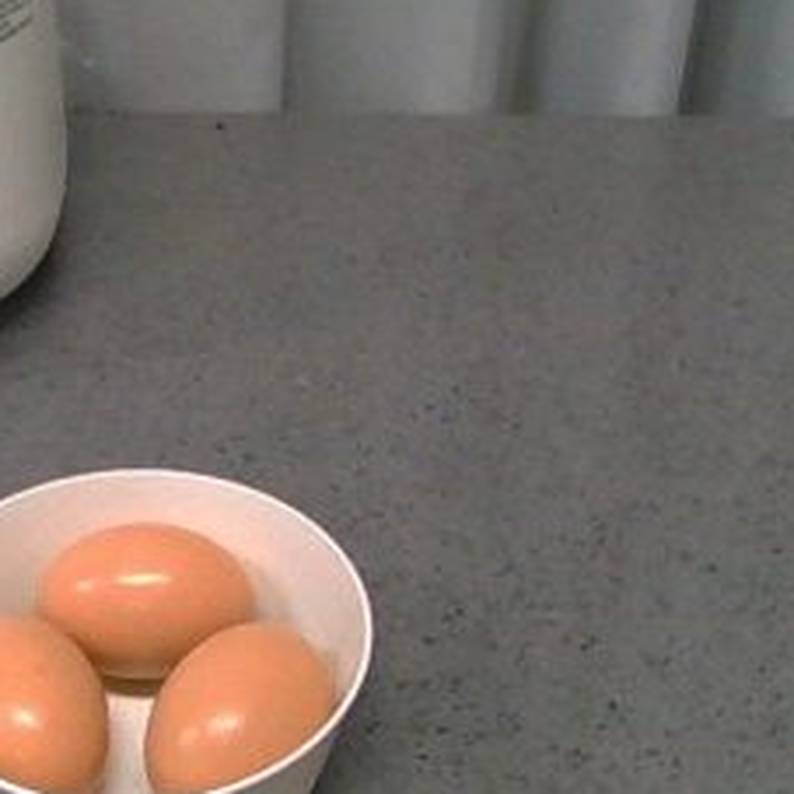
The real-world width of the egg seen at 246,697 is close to 48 mm.
